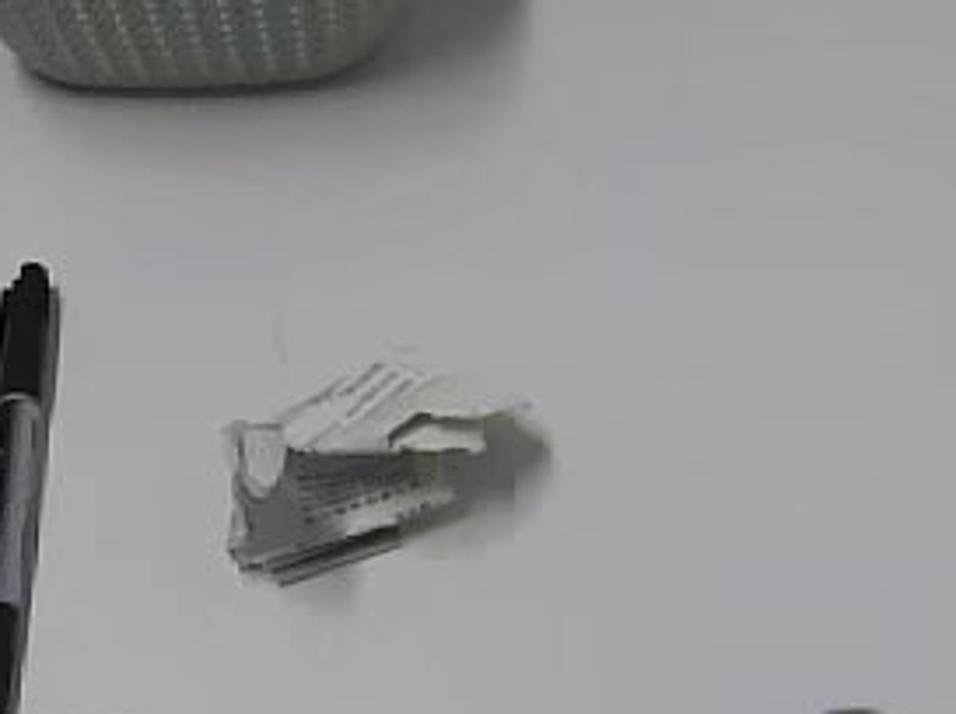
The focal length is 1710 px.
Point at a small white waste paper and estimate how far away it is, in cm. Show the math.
Position in the image: (351, 470)
Edge pixels: (232, 521), (495, 406)
Apparent span = sqrt((495 - 232)^2 + (521 - 406)^2) = 287 px
Physical span: about 6.8 cm
Depth = focal length * physical span / apparent span = 1710 * 6.8 / 287 = 40.5 cm
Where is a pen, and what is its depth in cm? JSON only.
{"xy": [33, 306], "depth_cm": 45.6}
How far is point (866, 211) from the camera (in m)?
0.470
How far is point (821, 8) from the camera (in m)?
0.525
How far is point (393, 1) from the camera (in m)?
0.506
